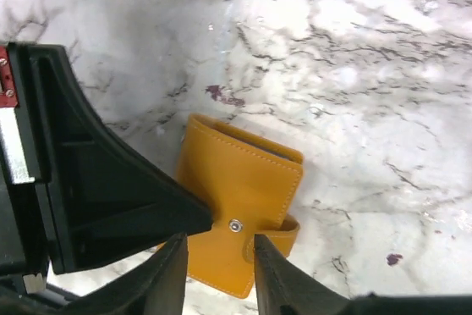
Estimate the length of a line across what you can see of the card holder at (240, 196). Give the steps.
True span ~ 10.7 cm
Opposite edges: (213, 287), (254, 135)
Span in pixels = sqrt((254 - 213)**2 + (287 - 135)**2) = 157 px
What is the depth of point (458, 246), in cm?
19.5
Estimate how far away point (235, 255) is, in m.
0.22
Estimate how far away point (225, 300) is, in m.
0.26
